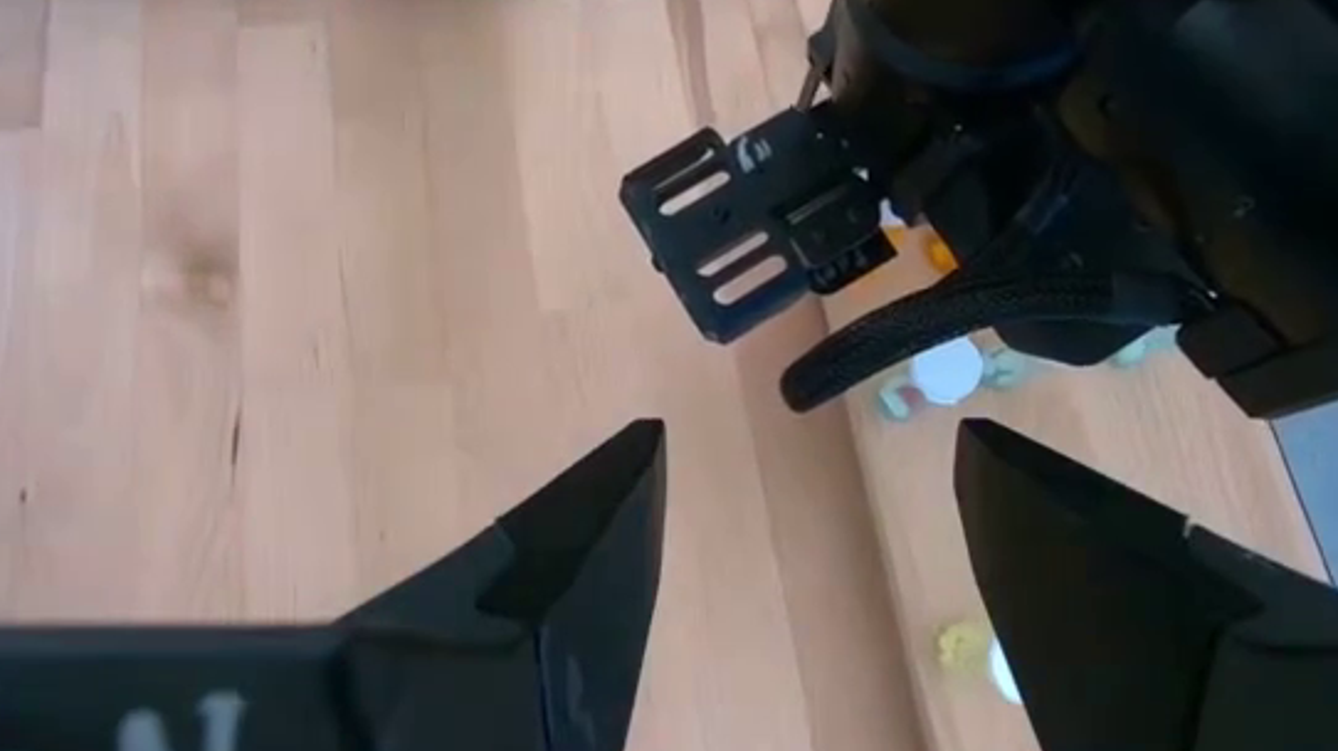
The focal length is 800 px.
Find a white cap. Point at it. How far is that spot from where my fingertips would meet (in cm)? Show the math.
Where the fingertips would meet: at (800, 445), depth ≈ 10.9 cm
White cap: at (946, 366), depth ≈ 30.4 cm
Forward = object depth - fingertip depth = 30.4 - 10.9 = 19.5 cm
Right of the fingertips ≈ 7.5 cm
Down from the fingertips ≈ 0.3 cm
Distance = √(forward² + right² + down²) = √(19.5² + 7.5² + 0.3²) = 20.9 cm
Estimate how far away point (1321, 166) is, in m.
0.106
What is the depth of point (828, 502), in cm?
38.8
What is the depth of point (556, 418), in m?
0.387
